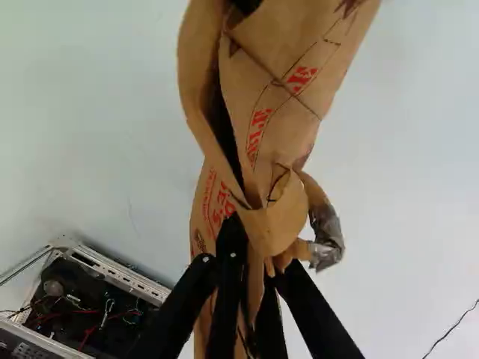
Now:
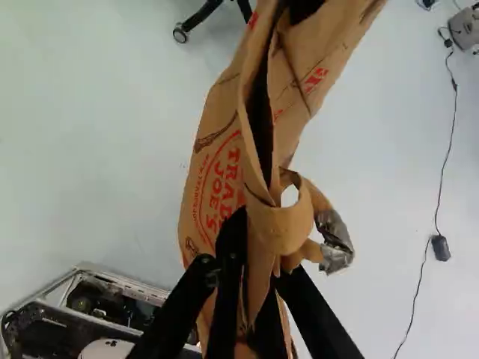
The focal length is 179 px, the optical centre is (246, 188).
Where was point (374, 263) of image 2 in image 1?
[413, 300]
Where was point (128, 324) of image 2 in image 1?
[103, 319]
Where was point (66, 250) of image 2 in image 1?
[47, 214]
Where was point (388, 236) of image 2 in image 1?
[445, 274]
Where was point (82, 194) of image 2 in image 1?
[61, 149]
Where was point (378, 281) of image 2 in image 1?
[408, 318]
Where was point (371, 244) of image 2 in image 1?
[420, 280]
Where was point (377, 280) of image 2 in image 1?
[407, 317]
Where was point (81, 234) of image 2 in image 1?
[63, 198]
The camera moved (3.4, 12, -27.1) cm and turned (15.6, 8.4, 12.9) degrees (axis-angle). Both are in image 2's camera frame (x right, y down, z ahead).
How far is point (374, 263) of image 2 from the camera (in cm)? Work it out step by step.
Same point in image 1: (413, 300)
Lens distortion: too large to triangulate
Estimated depth ≈ 105.7 cm
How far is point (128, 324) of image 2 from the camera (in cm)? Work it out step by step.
Same point in image 1: (103, 319)
Lens distortion: small
Corrected for the turn = (103, 319) rotated by (-15.6, -8.4, -12.9) degrees = (45, 508)
Disparity in y = 508 − 324 = 184 px
Pixels from centre = 508 − 188 = 320 px
Depth = (focal length × move down − pixels from centre × move ahead) / disparity = (179 × 12 − 320 × (-27.1)) / 184 = (2148 − (-8672)) / 184 = 10820 / 184 = 58.8 cm
